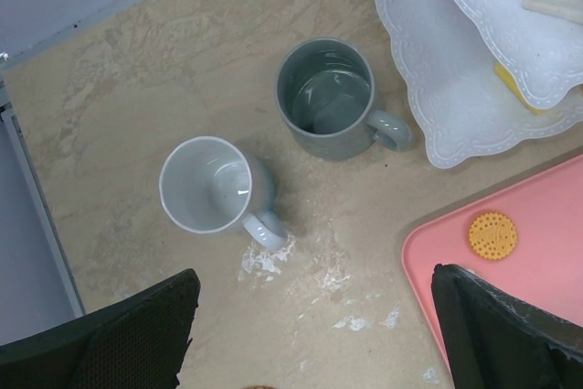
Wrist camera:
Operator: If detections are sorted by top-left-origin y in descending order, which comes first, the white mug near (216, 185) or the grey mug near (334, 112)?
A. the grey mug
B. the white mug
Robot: B
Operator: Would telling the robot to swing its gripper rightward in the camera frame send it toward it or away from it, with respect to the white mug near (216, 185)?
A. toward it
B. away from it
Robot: B
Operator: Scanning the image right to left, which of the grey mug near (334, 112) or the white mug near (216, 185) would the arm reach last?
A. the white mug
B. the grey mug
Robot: A
